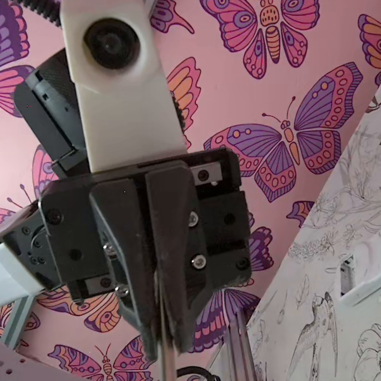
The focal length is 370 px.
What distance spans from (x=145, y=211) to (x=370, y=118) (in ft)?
1.658

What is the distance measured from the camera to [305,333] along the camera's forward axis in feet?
1.540

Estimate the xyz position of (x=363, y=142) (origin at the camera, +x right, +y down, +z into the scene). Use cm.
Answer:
(25.9, -6.5, 54.0)

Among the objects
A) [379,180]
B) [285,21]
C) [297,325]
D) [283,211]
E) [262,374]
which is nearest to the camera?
[379,180]

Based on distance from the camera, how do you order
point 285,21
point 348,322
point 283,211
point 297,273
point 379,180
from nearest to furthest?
point 348,322 → point 379,180 → point 297,273 → point 285,21 → point 283,211

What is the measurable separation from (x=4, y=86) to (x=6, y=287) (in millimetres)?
458

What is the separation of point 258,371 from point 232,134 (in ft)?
1.211

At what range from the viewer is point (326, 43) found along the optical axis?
24.93 inches

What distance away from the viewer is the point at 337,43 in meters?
0.632

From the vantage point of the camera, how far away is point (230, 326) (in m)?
0.740

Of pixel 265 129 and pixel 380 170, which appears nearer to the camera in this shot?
pixel 380 170

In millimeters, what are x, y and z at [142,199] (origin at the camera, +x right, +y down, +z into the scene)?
(-20, 4, 169)

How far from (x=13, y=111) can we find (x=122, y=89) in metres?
0.588

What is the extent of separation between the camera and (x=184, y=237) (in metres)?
0.149

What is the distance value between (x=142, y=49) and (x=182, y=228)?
6.7 centimetres

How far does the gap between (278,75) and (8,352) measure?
1.781ft

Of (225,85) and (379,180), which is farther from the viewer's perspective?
(225,85)

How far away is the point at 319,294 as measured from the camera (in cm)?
47.8

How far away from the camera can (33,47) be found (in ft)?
2.153

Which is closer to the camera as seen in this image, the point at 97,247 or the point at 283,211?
the point at 97,247

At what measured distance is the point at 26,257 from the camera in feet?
0.966

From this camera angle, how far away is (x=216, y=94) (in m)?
0.656

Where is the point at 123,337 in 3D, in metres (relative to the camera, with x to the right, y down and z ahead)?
(-0.132, 0.279, 0.759)
